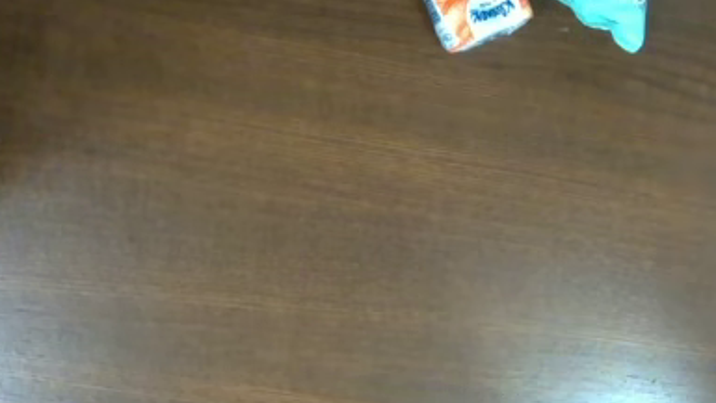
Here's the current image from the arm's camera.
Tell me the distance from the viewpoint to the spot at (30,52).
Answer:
roughly 14.4 in
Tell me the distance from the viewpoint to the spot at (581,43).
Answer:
roughly 15.0 in
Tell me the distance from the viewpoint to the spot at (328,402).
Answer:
roughly 15.3 in
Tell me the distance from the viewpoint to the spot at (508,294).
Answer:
roughly 15.4 in
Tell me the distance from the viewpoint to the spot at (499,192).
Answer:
roughly 15.2 in
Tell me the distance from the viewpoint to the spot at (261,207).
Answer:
roughly 14.9 in
